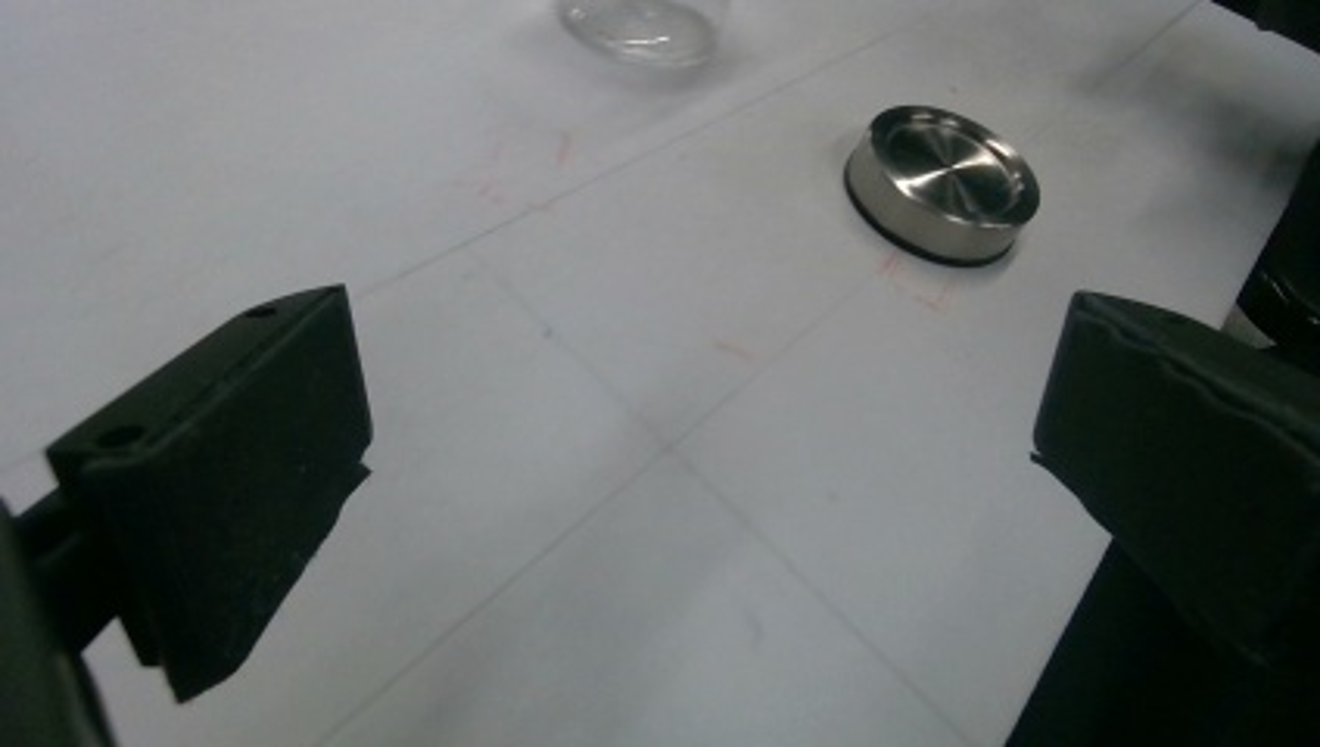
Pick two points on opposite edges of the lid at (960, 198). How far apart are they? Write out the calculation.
Actual span ≈ 6.7 cm
Opposite edges: (864, 137), (1016, 234)
Apparent span = √((1016 − 864)² + (234 − 137)²) = 180 px
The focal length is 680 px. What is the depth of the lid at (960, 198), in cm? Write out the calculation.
Distance from the camera = focal length × actual span ÷ apparent span = 680 × 6.7 ÷ 180 = 25.3 cm
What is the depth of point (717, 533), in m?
0.17
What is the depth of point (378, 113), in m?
0.24
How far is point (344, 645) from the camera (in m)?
0.14
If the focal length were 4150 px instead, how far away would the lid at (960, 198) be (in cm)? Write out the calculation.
Distance from the camera = focal length × actual span ÷ apparent span = 4150 × 6.7 ÷ 180 = 154.5 cm
